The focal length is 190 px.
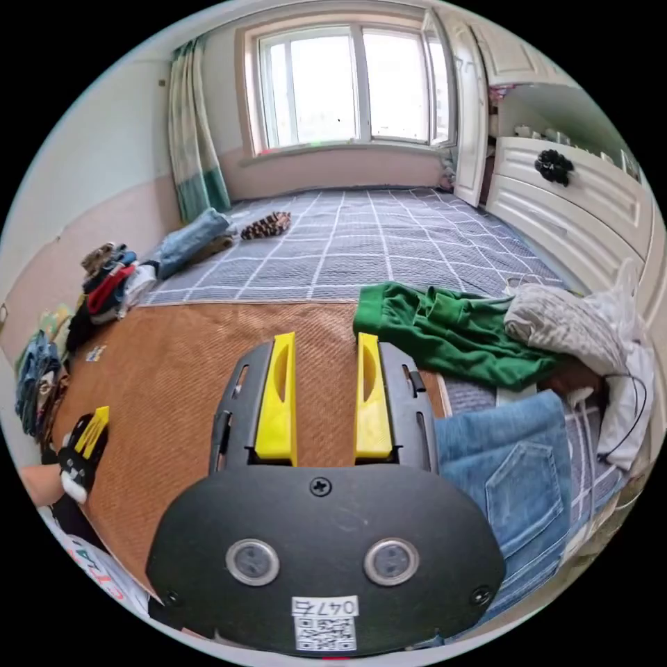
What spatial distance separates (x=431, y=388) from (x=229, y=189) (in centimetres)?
239.3

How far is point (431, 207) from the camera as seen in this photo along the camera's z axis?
108.7 centimetres

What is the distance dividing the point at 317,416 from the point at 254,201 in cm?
209.0

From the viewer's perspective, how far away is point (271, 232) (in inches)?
32.18

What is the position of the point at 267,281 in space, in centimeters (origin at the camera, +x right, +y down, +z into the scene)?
(-21.2, -17.4, 55.8)

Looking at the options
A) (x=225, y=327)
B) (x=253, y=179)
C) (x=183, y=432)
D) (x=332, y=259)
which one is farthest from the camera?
(x=253, y=179)

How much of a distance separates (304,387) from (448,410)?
0.24 meters

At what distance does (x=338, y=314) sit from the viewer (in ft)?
1.43

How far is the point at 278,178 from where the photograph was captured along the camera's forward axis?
1.45m

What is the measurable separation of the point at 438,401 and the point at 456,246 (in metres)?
0.68

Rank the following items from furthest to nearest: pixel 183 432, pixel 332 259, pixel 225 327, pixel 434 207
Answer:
pixel 434 207 > pixel 332 259 > pixel 225 327 > pixel 183 432

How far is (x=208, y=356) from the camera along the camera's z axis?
14.87 inches

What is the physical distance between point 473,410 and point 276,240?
921 mm

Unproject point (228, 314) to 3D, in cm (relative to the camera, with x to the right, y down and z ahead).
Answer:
(-28.6, -6.4, 46.6)

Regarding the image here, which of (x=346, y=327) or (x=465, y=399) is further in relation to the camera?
(x=346, y=327)

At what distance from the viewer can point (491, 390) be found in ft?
0.92

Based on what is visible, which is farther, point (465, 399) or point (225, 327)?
point (225, 327)

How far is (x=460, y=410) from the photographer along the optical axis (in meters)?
0.27

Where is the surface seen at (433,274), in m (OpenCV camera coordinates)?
(0.287, -0.190, 0.521)

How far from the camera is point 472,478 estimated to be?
181 millimetres

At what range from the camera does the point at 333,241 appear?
722 mm

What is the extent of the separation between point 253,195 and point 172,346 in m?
1.93

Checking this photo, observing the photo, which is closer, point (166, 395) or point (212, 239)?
point (166, 395)
